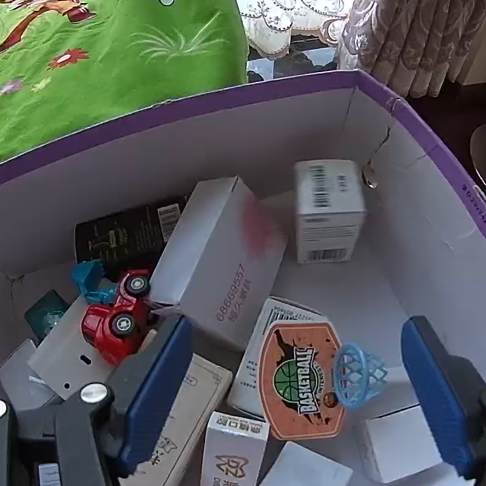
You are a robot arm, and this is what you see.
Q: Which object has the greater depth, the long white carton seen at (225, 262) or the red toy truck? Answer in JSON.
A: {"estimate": "long white carton"}
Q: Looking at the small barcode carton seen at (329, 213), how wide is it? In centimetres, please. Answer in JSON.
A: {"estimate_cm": 4.0}
